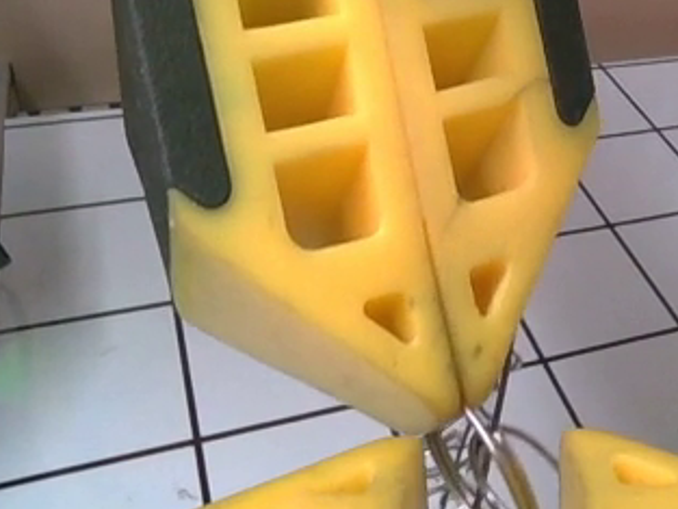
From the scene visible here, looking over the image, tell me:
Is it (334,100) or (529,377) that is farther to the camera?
(529,377)

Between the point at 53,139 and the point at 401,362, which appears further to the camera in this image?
the point at 53,139

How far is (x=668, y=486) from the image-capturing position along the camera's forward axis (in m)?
0.07

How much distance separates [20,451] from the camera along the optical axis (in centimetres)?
46.5

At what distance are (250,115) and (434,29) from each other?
0.02 metres

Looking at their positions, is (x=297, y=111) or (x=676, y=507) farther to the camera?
(x=297, y=111)

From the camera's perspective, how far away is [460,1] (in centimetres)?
9.5

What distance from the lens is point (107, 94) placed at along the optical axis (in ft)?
2.44

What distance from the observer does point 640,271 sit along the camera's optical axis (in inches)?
22.29

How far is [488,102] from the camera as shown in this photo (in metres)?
0.10

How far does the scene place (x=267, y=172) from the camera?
8.9 cm

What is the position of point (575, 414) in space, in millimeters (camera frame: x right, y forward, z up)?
(134, 483, -91)

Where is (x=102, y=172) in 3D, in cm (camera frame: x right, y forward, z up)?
(-16.2, 62.5, 5.9)

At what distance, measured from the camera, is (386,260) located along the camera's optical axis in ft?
0.30

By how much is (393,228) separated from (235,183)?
0.02 m

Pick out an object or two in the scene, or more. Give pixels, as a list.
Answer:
- keyring [523, 499]

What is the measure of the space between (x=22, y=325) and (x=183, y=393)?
0.11m
